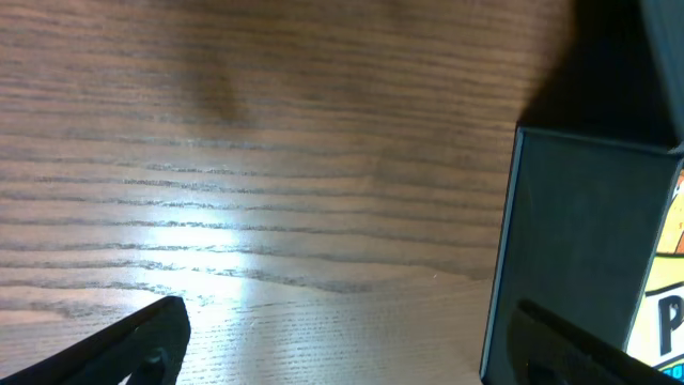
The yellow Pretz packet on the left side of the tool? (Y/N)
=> N
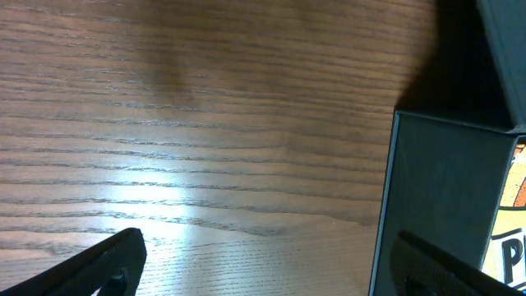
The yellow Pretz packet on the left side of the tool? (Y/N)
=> N
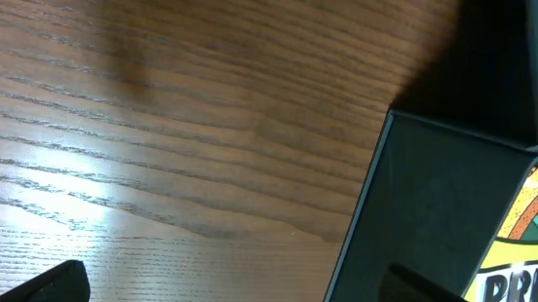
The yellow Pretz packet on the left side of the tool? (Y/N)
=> N
